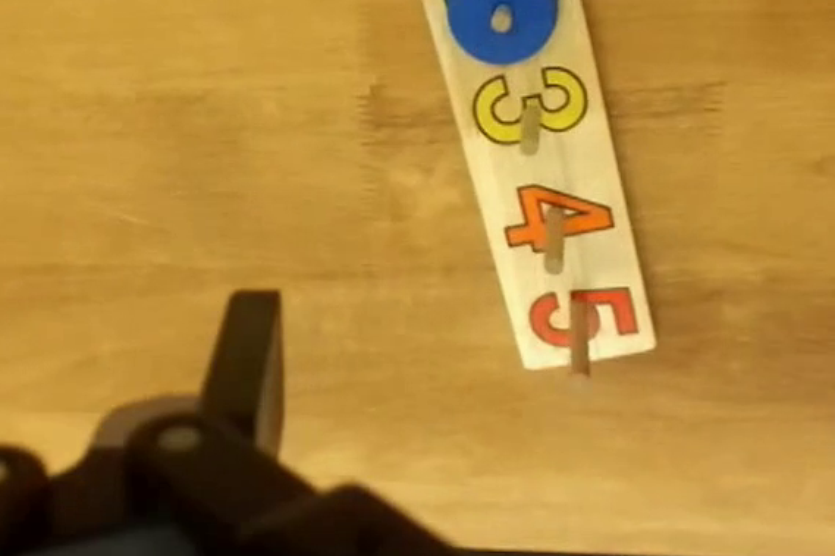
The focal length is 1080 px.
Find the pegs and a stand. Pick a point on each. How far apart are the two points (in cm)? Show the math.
Pegs: at (553, 239), depth ≈ 41.6 cm
Stand: at (573, 163), depth ≈ 40.6 cm
Difference in the image plane ≈ 3.0 cm
Depth difference = 41.6 - 40.6 = 1.0 cm
Total distance = √(difference in the image plane² + depth difference²) = √(3.0² + 1.0²) = 3.2 cm
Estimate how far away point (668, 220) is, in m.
0.417
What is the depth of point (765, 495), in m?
0.465
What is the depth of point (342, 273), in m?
0.449
